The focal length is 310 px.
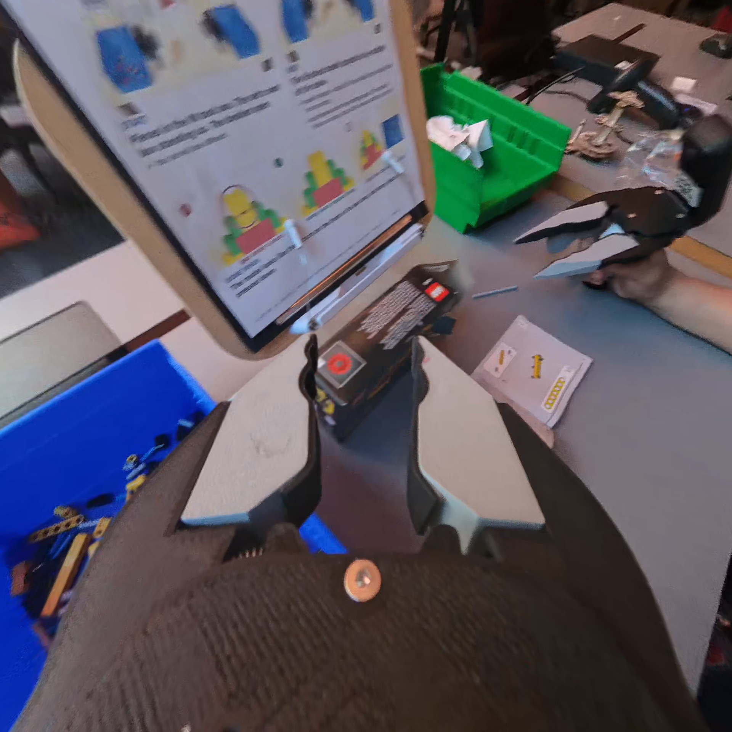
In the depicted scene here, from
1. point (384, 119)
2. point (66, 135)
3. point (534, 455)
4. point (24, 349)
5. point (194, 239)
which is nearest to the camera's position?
point (534, 455)

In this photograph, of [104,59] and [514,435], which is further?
[104,59]

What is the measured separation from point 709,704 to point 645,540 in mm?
117

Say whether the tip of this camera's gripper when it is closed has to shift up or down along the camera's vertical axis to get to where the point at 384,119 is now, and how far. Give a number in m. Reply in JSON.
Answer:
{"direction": "up", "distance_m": 0.234}

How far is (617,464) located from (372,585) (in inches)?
15.18

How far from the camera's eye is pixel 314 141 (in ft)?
0.87

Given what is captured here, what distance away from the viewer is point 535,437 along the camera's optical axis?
8.1 cm

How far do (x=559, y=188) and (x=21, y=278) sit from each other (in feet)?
6.28

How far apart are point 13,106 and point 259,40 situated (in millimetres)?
2228

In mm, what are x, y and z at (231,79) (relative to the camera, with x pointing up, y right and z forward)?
(196, -92, 210)

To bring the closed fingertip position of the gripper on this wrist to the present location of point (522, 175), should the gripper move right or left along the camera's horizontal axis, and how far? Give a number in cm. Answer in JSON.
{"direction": "right", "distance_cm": 27.7}

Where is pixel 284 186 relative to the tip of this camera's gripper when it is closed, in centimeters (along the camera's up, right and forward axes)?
(13.5, -6.8, 10.5)

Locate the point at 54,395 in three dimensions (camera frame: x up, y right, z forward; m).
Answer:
(-0.031, -0.325, 0.320)

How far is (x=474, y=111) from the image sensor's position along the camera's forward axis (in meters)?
0.55

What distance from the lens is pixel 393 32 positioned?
291 mm

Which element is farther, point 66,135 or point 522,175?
point 522,175

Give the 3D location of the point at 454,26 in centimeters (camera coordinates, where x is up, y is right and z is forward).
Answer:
(324.8, 84.8, 293.8)

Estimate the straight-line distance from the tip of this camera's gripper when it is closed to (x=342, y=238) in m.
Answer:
0.20

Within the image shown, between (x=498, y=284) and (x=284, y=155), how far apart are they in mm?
323

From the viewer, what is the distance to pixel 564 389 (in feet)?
1.18

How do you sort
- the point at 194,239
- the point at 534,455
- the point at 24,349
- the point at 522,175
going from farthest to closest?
the point at 522,175 > the point at 24,349 > the point at 194,239 > the point at 534,455

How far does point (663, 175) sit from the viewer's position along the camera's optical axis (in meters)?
0.55

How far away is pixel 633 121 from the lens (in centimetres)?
65.5

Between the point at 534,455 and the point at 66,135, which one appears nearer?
the point at 534,455

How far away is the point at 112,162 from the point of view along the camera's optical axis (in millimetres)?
179

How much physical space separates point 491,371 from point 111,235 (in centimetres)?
180.3

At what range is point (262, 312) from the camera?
0.27m
